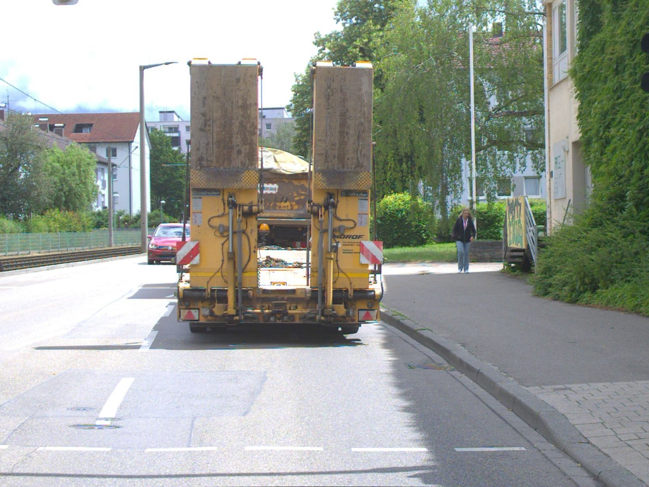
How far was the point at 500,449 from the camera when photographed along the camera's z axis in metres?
9.74

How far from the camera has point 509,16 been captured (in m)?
49.4

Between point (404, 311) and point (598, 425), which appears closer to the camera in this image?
point (598, 425)

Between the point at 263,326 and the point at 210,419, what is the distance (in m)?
5.79

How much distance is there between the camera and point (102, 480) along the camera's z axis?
846cm

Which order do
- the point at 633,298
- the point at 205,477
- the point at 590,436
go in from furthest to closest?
the point at 633,298
the point at 590,436
the point at 205,477

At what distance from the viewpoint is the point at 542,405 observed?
11.1 meters

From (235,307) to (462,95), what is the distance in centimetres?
3243

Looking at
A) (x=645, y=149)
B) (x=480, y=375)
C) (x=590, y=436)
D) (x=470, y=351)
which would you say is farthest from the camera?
(x=645, y=149)

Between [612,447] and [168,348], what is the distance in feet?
28.8

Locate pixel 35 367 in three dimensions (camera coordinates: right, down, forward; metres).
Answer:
(-3.10, 1.33, 14.95)

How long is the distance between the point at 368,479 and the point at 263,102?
28.1ft

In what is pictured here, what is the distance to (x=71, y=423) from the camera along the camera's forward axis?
10.9 meters

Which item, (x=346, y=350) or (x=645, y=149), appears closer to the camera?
(x=346, y=350)

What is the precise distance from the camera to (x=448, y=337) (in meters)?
17.7

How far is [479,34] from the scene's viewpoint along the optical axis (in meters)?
49.6

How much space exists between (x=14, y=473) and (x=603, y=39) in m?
23.4

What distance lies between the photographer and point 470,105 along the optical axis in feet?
169

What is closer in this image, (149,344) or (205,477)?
(205,477)

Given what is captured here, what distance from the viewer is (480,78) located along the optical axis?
4888cm

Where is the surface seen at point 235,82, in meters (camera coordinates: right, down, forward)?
(-1.05, -1.90, 16.51)

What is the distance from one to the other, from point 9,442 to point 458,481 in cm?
336

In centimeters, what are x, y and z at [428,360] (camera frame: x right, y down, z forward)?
(120, 134, 1601)
